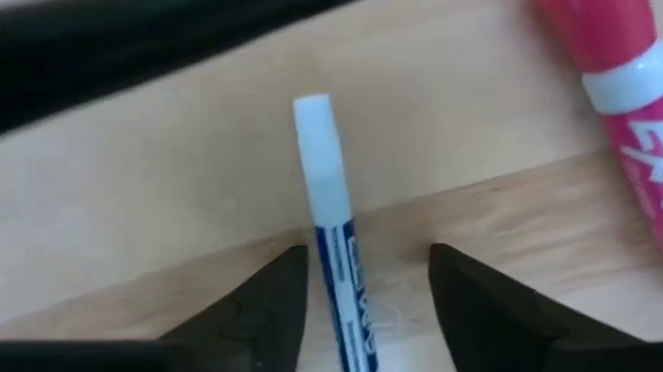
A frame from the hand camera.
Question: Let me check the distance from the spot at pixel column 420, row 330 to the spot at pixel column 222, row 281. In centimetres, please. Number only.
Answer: 6.1

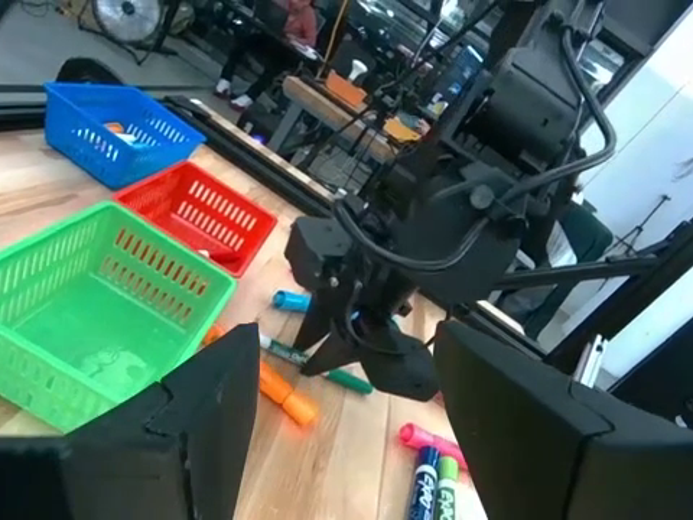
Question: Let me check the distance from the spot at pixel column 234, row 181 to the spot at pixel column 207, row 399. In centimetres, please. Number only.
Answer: 62.3

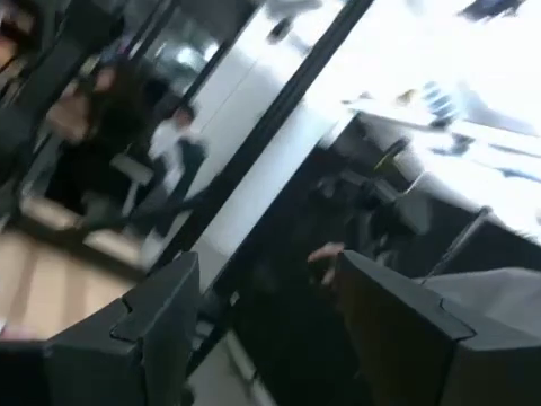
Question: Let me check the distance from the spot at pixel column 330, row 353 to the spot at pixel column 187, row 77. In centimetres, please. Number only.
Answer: 310.7

